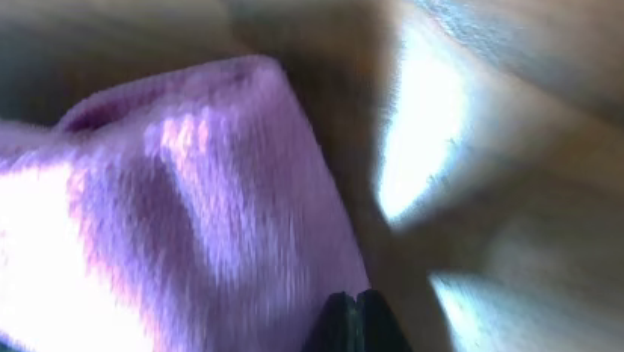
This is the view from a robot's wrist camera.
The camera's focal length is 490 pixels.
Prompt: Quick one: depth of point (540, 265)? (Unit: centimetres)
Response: approx. 9.1 cm

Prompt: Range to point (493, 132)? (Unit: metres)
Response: approx. 0.086 m

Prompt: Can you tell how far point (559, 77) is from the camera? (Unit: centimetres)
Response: approx. 7.7 cm

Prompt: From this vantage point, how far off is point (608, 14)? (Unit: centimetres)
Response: approx. 7.0 cm

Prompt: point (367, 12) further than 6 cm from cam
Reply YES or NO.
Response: YES

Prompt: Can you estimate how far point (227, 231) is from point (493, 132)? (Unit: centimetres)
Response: approx. 5.2 cm

